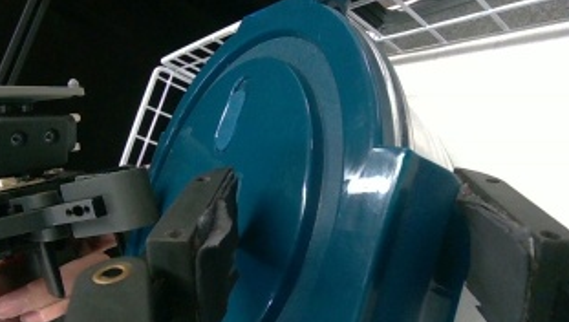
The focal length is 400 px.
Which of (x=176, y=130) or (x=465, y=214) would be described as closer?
(x=465, y=214)

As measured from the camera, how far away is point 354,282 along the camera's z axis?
0.196ft

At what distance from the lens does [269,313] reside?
7.8cm

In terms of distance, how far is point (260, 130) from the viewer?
3.94 inches

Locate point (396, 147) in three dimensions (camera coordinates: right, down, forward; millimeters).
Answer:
(18, -2, 63)

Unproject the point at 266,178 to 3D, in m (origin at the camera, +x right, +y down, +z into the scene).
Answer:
(-0.004, 0.004, 0.092)

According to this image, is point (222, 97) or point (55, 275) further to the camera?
point (55, 275)

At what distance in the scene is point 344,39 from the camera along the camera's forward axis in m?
0.083

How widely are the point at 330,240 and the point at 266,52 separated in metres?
0.074

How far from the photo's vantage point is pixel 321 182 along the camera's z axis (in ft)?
0.254

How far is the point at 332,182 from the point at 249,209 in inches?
1.09

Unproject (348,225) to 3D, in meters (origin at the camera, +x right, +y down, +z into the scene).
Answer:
(0.011, 0.011, 0.064)

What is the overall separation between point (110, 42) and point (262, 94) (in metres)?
1.129

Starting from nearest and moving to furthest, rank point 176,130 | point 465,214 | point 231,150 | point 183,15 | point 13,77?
point 465,214 < point 231,150 < point 176,130 < point 13,77 < point 183,15

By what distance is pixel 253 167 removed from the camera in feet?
0.322

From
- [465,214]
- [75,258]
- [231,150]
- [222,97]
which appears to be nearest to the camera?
[465,214]

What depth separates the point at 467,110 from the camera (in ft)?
0.479

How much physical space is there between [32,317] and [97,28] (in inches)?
39.84

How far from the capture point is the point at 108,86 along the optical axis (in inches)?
43.48

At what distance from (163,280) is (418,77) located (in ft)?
0.463

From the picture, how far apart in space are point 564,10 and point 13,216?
0.711 feet

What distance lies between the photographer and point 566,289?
6.3cm
